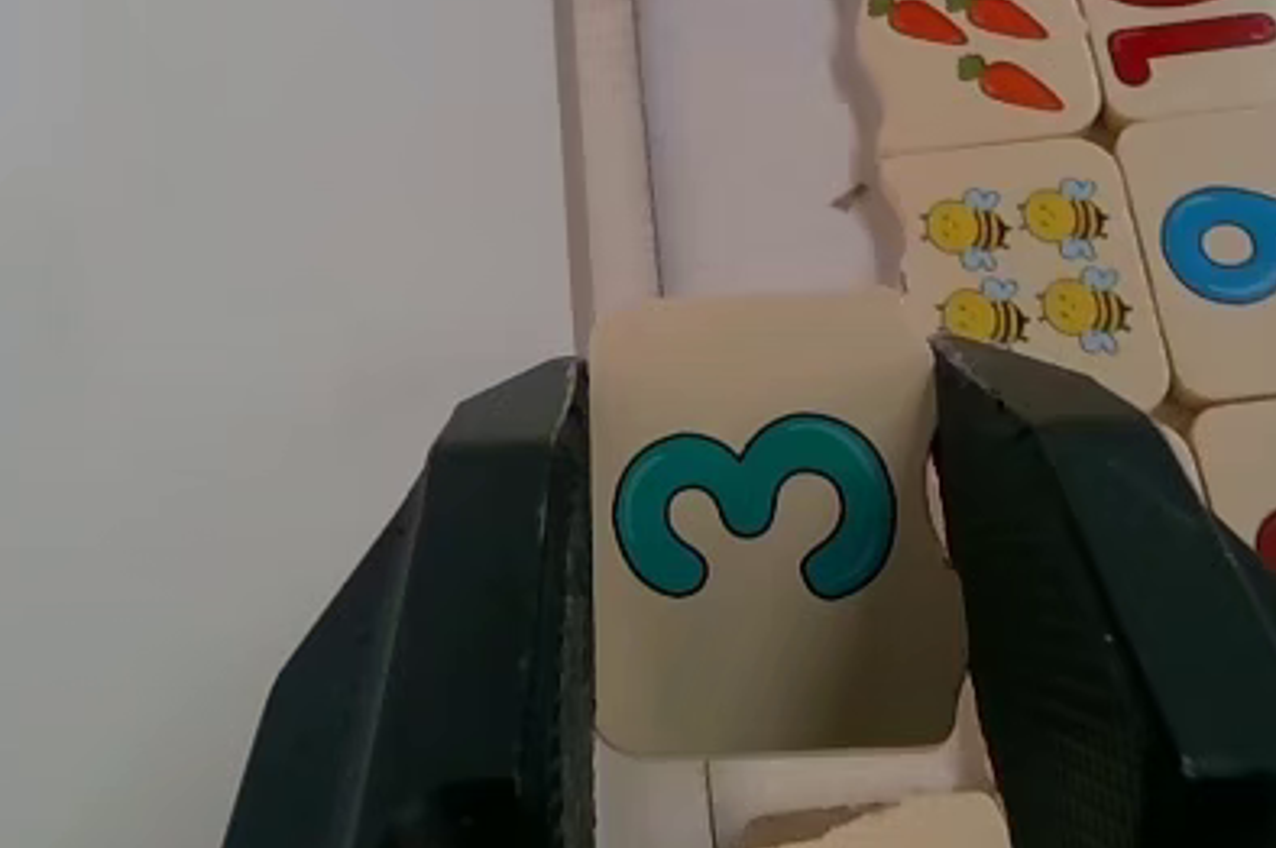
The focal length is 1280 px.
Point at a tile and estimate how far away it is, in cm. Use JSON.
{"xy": [772, 555], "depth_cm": 9.4}
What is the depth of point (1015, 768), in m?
0.081
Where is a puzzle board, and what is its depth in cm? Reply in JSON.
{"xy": [600, 50], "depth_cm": 17.1}
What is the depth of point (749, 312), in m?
0.101
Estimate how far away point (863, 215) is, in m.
0.155
